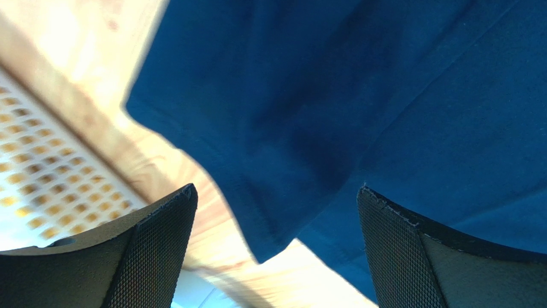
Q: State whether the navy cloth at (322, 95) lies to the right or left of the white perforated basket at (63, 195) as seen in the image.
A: Right
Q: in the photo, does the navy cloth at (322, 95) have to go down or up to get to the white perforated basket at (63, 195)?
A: Down
